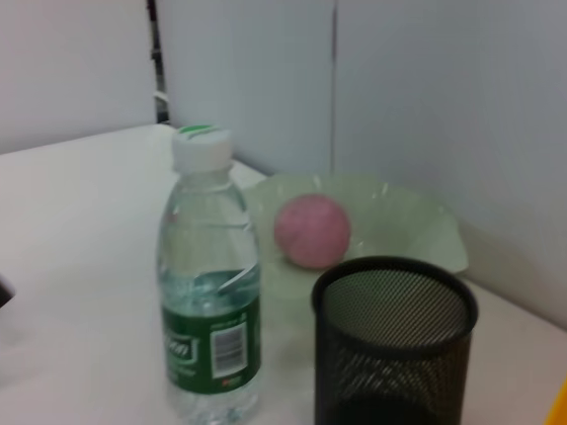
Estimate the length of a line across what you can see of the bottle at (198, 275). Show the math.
Actual span ≈ 5.7 cm
Opposite edges: (158, 275), (259, 275)
Apparent span = 259 - 158 = 101 px
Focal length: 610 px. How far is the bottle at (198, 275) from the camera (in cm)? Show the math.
Depth = focal length · actual span / apparent span = 610 · 5.7 / 101 = 34.4 cm
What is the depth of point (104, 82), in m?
0.885
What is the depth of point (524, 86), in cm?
43.5
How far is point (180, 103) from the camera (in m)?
0.906
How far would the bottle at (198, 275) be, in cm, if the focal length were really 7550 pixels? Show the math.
Depth = focal length · actual span / apparent span = 7550 · 5.7 / 101 = 426.1 cm
